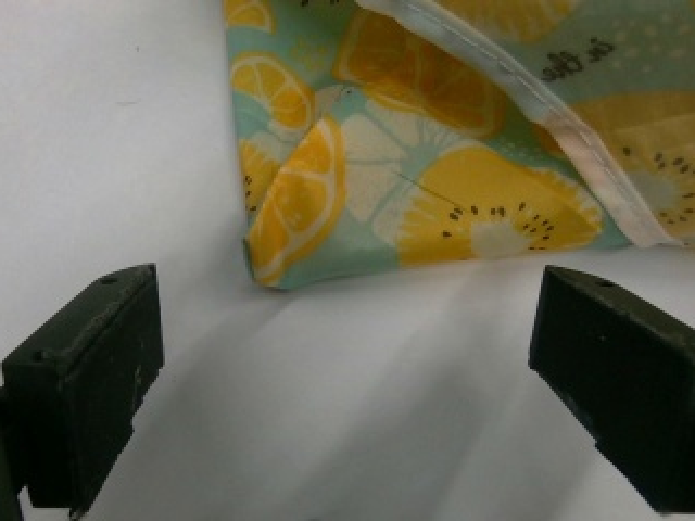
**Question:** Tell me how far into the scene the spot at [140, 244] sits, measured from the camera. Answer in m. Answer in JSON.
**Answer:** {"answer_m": 0.121}

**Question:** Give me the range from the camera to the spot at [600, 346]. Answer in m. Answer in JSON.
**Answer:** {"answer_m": 0.081}

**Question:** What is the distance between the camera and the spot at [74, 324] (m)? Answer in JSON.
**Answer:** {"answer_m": 0.067}

